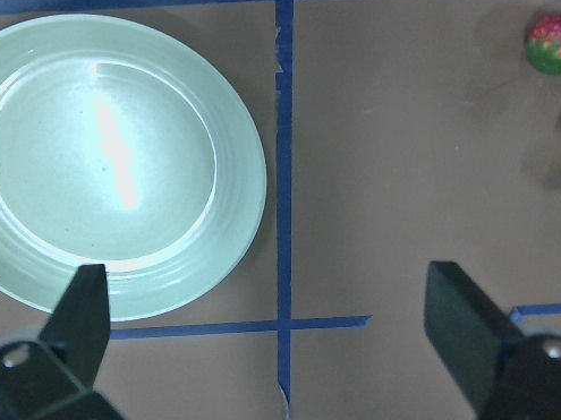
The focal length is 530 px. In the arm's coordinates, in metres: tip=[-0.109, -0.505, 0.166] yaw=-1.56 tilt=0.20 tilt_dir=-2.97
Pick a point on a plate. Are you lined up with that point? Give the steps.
Plate: at (84, 139)
Going straight down, the gripper lands at: (244, 115)
Gap right in the image ~ -0.095 m
Gap up in the image ~ -0.019 m
Image right, in the arm's axes = (cos(yaw), sin(yaw)) = (cos(-1.56), sin(-1.56)) = (0.011, -1.000)
Image up, in the arm's axes = (-sin(yaw), cos(yaw)) = (1.000, 0.011)
Move = gap right * image right + gap up * image up = -0.095 * (0.011, -1.000) + (-0.019) * (1.000, 0.011) = (-0.020, 0.095) m
New position = tip + move = (-0.109, -0.505) + (-0.020, 0.095) = (-0.129, -0.410) m
Length of the move = sqrt((-0.020)**2 + 0.095**2) = 0.097 m
Lined up (within 0.02 m)? 0.097 >= 0.02, so no
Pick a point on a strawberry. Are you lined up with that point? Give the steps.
Strawberry: at (554, 37)
Going straight down, the gripper lands at: (244, 115)
Gap right in the image ~ 0.162 m
Gap up in the image ~ 0.037 m
Image right, in the arm's axes = (cos(yaw), sin(yaw)) = (cos(-1.56), sin(-1.56)) = (0.011, -1.000)
Image up, in the arm's axes = (-sin(yaw), cos(yaw)) = (1.000, 0.011)
Move = gap right * image right + gap up * image up = 0.162 * (0.011, -1.000) + 0.037 * (1.000, 0.011) = (0.039, -0.162) m
New position = tip + move = (-0.109, -0.505) + (0.039, -0.162) = (-0.070, -0.667) m
Length of the move = sqrt(0.039**2 + (-0.162)**2) = 0.167 m
Lined up (within 0.02 m)? 0.167 >= 0.02, so no
